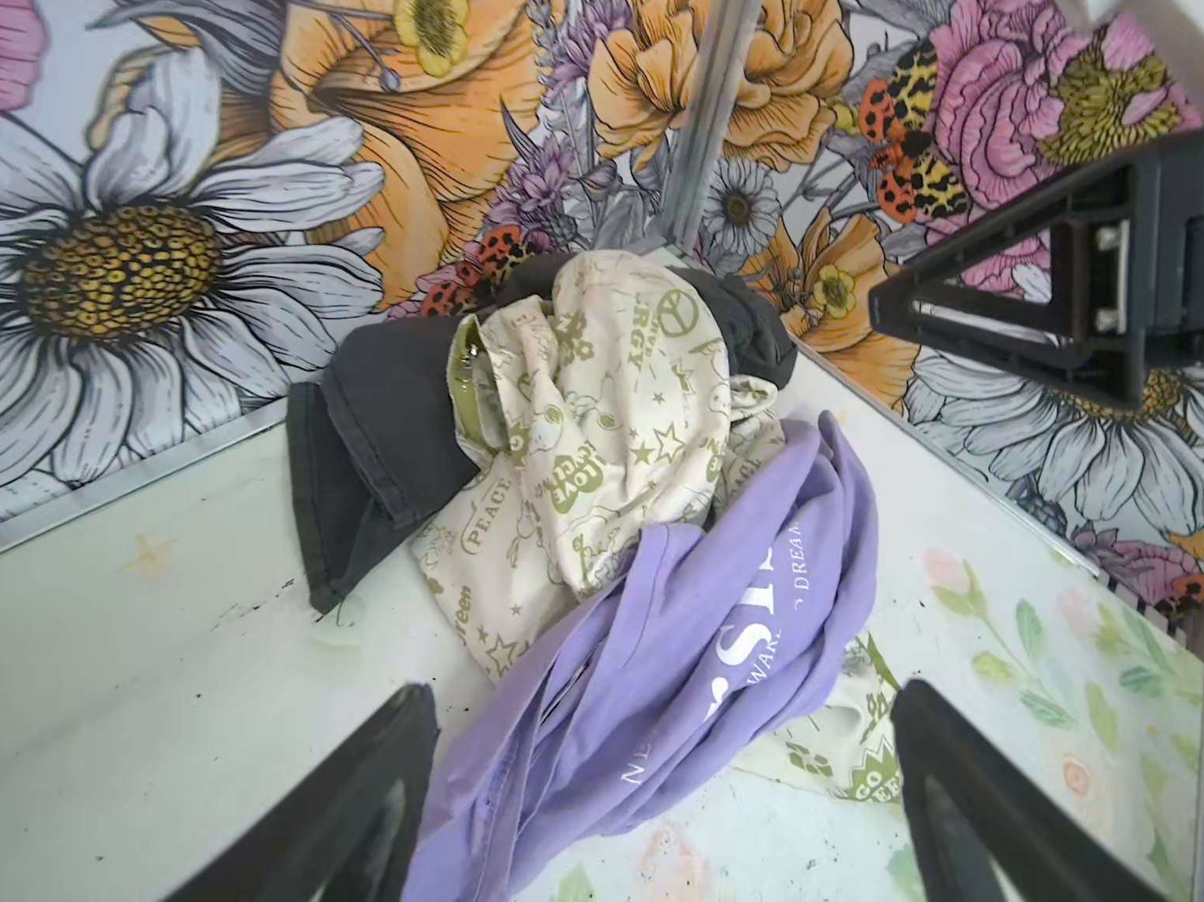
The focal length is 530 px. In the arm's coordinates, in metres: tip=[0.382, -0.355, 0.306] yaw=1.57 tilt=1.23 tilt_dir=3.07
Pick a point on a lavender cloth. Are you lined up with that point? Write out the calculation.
Lavender cloth: pixel (667, 677)
Where the gripper would land if lowered vertically: (558, 876)
Gap right in the picture ≈ 0.046 m
Gap up in the picture ≈ 0.077 m
Picture right, in the arm's axes = (cos(yaw), sin(yaw)) = (cos(1.57), sin(1.57)) = (0.001, 1.000)
Picture up, in the arm's axes = (-sin(yaw), cos(yaw)) = (-1.000, 0.001)
Move = gap right · picture right + gap up · picture up = 0.046 · (0.001, 1.000) + 0.077 · (-1.000, 0.001) = (-0.077, 0.046) m
New position = tip + move = (0.382, -0.355) + (-0.077, 0.046) = (0.305, -0.309) m
Distance to move = √((-0.077)² + 0.046²) = 0.090 m
Lined up (within 0.02 m)? 0.090 ≥ 0.02, so no
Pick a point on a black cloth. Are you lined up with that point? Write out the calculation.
Black cloth: pixel (373, 435)
Where the gripper would land if lowered vertically: (558, 876)
Gap right in the picture ≈ -0.167 m
Gap up in the picture ≈ 0.228 m
Picture right, in the arm's axes = (cos(yaw), sin(yaw)) = (cos(1.57), sin(1.57)) = (0.001, 1.000)
Picture up, in the arm's axes = (-sin(yaw), cos(yaw)) = (-1.000, 0.001)
Move = gap right · picture right + gap up · picture up = -0.167 · (0.001, 1.000) + 0.228 · (-1.000, 0.001) = (-0.228, -0.167) m
New position = tip + move = (0.382, -0.355) + (-0.228, -0.167) = (0.154, -0.522) m
Distance to move = √((-0.228)² + (-0.167)²) = 0.283 m
Lined up (within 0.02 m)? 0.283 ≥ 0.02, so no
